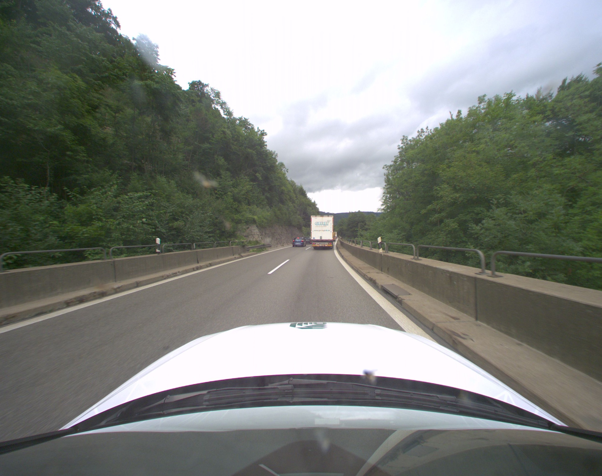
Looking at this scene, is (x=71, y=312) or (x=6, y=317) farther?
(x=71, y=312)

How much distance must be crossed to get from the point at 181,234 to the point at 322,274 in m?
11.1

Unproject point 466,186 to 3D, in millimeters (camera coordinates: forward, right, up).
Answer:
(13334, 9547, 2958)

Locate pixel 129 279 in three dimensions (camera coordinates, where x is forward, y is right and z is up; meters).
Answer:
(7.62, -5.93, -1.42)

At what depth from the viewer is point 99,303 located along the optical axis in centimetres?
541

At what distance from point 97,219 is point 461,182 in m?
19.9

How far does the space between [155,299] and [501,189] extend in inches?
668

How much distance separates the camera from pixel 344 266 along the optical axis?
38.2ft

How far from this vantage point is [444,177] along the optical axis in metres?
14.3

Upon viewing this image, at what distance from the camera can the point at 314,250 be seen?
85.5 feet

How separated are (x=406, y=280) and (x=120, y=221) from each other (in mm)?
12828

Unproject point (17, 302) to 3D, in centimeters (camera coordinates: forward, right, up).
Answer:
(475, -606, -138)

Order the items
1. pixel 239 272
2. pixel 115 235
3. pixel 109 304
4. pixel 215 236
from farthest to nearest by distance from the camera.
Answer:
pixel 215 236 > pixel 115 235 > pixel 239 272 > pixel 109 304

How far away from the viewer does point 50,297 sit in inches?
210

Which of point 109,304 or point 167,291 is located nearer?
point 109,304

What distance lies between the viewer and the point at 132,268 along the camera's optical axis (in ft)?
25.6

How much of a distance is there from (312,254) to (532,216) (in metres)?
14.5

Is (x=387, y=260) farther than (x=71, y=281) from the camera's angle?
Yes

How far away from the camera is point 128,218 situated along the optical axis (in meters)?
13.1

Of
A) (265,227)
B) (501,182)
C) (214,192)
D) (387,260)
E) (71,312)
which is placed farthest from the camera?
(265,227)

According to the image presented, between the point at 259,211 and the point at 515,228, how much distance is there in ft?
81.2

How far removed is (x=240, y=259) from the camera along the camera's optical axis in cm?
1563

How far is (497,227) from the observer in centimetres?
1082
